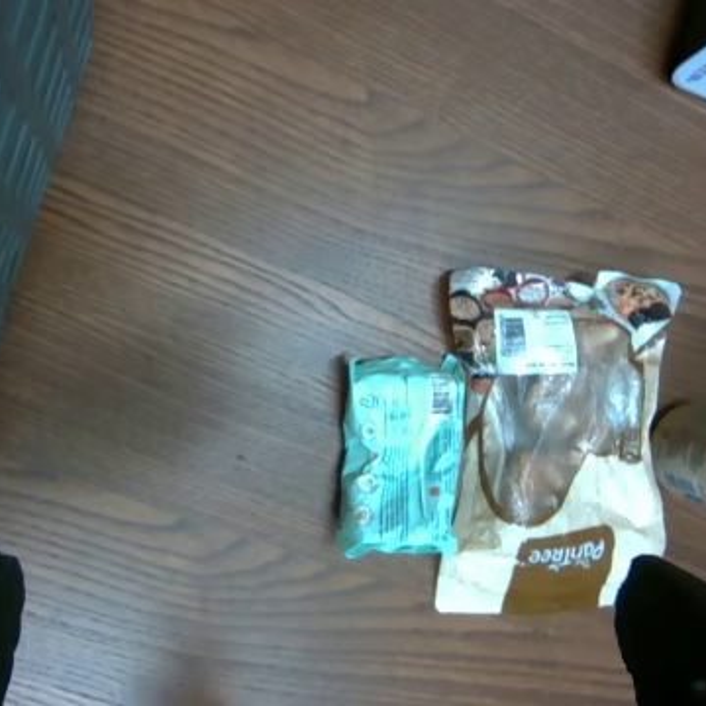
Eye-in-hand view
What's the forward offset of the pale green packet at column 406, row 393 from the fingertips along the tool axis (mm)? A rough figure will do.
262
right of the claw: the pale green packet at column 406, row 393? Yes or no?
yes
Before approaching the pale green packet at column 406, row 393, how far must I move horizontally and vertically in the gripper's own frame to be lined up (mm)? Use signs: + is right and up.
[54, -116]
